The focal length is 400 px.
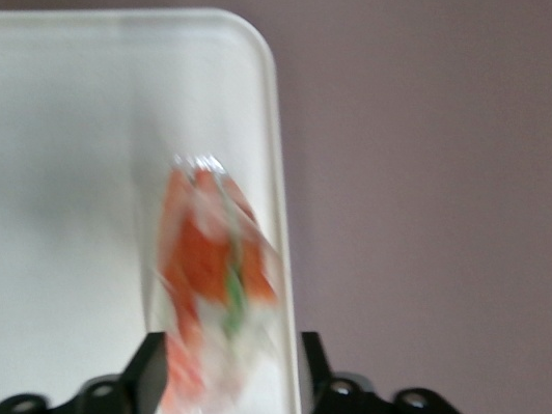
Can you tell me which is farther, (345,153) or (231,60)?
(345,153)

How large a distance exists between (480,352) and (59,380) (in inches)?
11.55

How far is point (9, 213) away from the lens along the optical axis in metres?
0.222

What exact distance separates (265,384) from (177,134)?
0.561 ft

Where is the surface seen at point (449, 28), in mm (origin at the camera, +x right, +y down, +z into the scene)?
(119, -123, 278)

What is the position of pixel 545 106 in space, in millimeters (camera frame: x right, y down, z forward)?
(197, -74, 299)

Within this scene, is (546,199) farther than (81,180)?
Yes

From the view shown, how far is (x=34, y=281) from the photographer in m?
0.227

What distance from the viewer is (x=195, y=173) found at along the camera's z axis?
214 mm

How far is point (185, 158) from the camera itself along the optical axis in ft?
0.788

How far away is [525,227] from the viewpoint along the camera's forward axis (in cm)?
30.2

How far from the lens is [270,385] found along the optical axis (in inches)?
10.37

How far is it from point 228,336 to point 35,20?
0.672ft

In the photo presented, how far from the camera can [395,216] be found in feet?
0.918

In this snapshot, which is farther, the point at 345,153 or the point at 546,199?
the point at 546,199

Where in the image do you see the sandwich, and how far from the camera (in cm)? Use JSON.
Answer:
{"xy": [210, 273], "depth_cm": 18.8}

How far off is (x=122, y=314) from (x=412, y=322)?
0.198 metres

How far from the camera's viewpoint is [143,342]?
0.436ft
